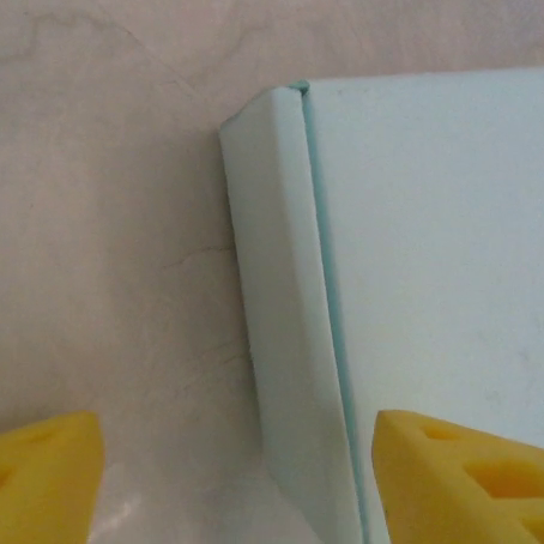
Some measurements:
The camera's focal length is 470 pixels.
- lateral correction for the box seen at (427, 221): right by 44 mm
- the box axial distance ahead of gripper: 33 mm
- gripper-frame up/down to the box: up by 32 mm
